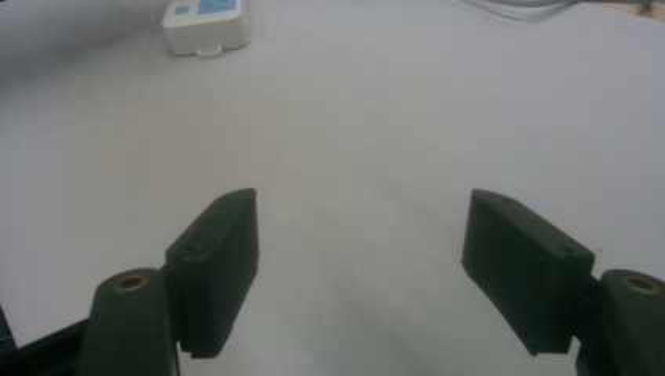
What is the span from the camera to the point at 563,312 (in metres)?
0.07

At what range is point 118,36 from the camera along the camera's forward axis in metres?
0.34

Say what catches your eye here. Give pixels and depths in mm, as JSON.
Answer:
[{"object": "strip", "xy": [206, 19], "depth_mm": 291}]

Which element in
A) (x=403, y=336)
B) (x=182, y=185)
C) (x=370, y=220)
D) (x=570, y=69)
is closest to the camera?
(x=403, y=336)

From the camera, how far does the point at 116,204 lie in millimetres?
210

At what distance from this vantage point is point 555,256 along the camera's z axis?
0.07m

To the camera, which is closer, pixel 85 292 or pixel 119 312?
pixel 119 312

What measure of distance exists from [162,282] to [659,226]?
0.24 m

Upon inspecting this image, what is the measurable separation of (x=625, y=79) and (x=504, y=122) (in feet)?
0.38

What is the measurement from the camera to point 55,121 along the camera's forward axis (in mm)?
263

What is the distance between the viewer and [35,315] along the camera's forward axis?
0.17 m

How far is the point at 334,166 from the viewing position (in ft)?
0.72

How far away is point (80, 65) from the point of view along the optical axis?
1.019ft

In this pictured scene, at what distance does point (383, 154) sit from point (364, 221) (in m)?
0.05

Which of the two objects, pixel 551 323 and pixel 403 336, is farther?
pixel 403 336

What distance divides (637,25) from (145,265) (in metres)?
0.44

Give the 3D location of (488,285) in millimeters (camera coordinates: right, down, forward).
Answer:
(43, 26, 92)

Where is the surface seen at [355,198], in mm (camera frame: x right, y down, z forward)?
(14, 6, 204)
